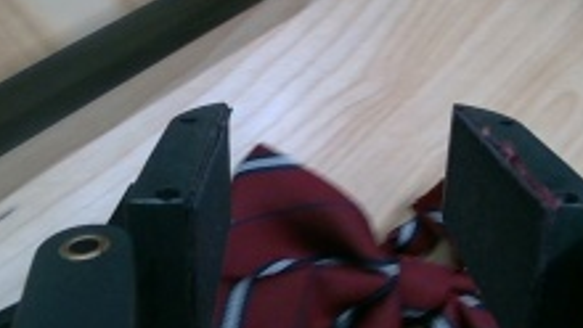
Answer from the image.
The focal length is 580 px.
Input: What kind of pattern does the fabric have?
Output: Navy and white stripes
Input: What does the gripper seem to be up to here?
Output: It seems to be about to grasp or let go of the fabric.
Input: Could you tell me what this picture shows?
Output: Two black gripper fingers are positioned around a crumpled dark red striped piece of fabric on a light wooden surface.
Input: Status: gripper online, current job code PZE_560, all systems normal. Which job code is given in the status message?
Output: PZE_560
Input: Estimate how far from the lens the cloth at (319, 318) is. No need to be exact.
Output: approx. 6 inches
